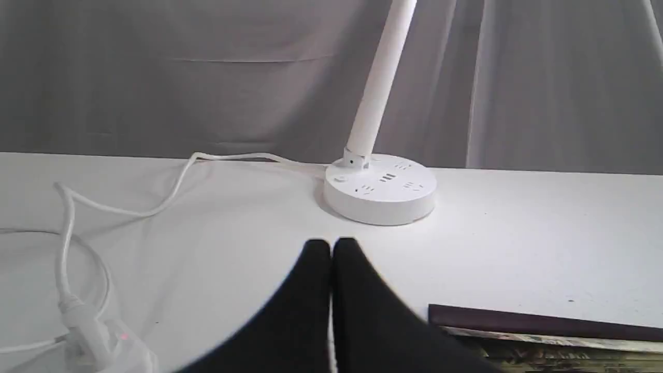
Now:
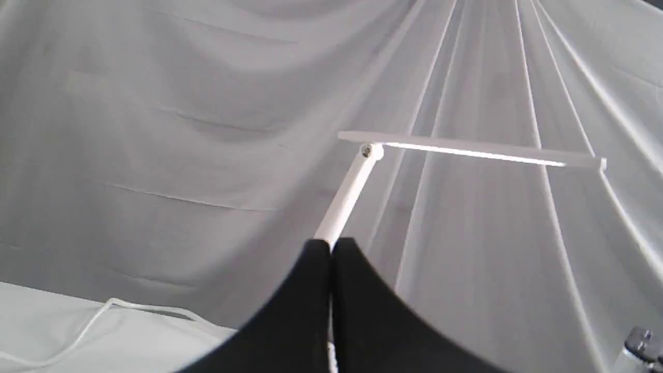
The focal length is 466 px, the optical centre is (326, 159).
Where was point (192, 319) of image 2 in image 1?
[276, 161]
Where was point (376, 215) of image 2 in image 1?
[441, 40]
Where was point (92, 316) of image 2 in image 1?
[182, 171]
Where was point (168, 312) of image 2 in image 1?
[250, 159]
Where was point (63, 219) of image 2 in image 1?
[139, 100]
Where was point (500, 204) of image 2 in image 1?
[581, 0]
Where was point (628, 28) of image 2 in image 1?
out of view
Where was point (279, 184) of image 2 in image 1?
[333, 27]
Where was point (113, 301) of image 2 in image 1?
[197, 156]
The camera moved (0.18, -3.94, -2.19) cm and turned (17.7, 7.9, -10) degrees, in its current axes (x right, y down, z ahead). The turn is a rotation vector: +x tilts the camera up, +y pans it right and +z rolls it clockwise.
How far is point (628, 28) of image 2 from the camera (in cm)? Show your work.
In image 1: out of view, so can't triangulate
Depth ≈ 152.6 cm
